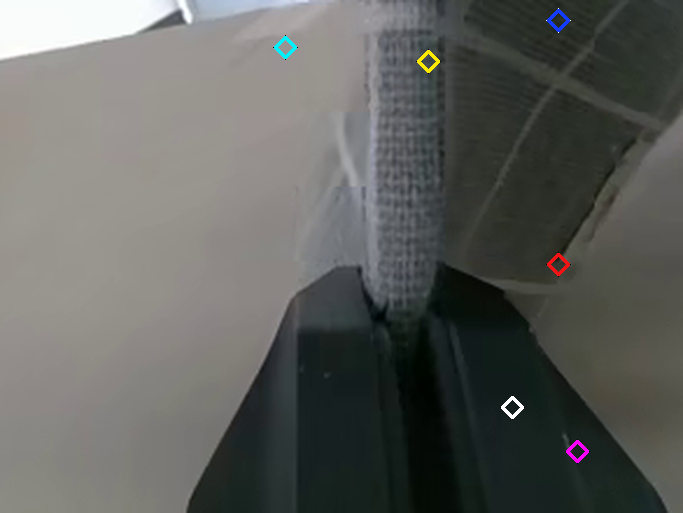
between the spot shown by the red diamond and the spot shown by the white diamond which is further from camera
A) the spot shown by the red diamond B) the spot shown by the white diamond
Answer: A
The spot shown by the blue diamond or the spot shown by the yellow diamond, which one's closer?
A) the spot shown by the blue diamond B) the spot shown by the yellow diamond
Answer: B
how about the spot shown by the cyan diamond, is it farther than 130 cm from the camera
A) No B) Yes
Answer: A
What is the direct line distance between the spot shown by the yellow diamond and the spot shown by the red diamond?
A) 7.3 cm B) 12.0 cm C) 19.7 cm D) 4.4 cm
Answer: A
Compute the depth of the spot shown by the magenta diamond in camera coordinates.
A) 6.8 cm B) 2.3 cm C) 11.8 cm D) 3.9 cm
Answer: A
